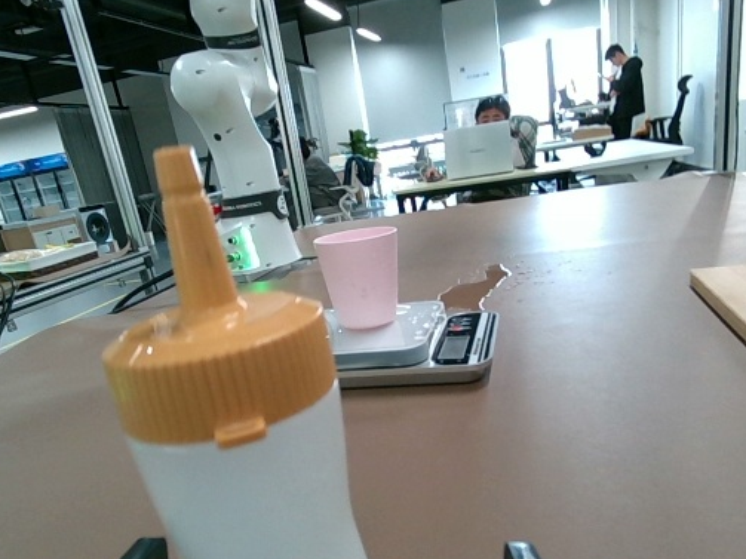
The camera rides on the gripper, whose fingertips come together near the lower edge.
Question: L/R offset to the whitish bottle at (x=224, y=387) from the tips?
[1] right 2.0 centimeters
[2] left 2.0 centimeters
Answer: [2] left 2.0 centimeters

Question: Which side would I find the small kitchen scale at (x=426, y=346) on relative to my fingers, left or right?
[1] right
[2] left
Answer: [1] right

Question: State the up/down offset of the pink cup from the gripper's pointing line in the gripper frame.
[1] up 9.6 centimeters
[2] down 9.6 centimeters
Answer: [1] up 9.6 centimeters

Question: wrist view, how much up or down to line the jaws with the small kitchen scale?
[1] up 2.2 centimeters
[2] down 2.2 centimeters
Answer: [1] up 2.2 centimeters

Question: What's the gripper-frame vertical offset between the gripper's line and the whitish bottle?
[1] up 5.7 centimeters
[2] down 5.7 centimeters
Answer: [1] up 5.7 centimeters

